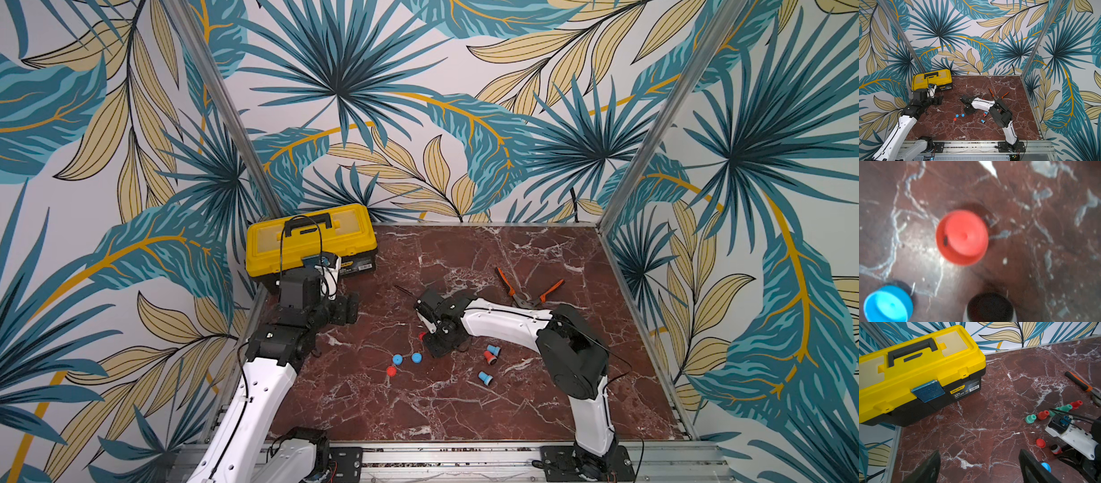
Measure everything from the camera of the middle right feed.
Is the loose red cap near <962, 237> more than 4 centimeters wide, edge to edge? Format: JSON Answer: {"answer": false}
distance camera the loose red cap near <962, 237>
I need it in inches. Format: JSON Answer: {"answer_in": 3.3}
